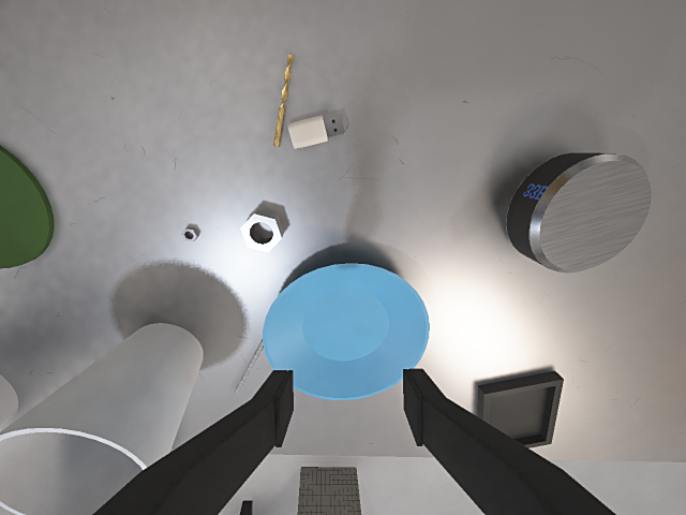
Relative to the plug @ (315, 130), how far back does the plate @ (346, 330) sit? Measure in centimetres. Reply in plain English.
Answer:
Behind the plug @ (315, 130), at a greater camera distance, sits the plate @ (346, 330), by 6.9 cm.
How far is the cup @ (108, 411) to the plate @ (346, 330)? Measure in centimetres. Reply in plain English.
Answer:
In the real scene, the cup @ (108, 411) and the plate @ (346, 330) are separated by 16.5 cm, point to point.
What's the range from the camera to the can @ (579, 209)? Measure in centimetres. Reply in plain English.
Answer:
The can @ (579, 209) has a depth from the camera of 18.4 cm.
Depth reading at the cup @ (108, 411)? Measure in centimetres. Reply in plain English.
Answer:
In this image, the depth of the cup @ (108, 411) is roughly 15.0 cm.
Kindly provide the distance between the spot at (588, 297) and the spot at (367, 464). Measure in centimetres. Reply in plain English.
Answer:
The vector from the spot at (588, 297) to the spot at (367, 464) has a length of 157.3 cm.
